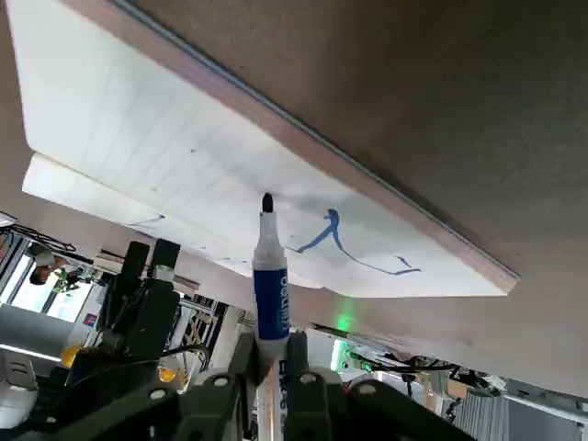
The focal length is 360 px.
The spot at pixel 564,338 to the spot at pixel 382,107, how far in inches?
10.3

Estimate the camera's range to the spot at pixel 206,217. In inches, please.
7.8

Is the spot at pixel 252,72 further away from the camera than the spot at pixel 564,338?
no

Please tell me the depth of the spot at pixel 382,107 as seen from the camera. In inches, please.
3.5

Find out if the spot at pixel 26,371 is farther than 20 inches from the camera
no

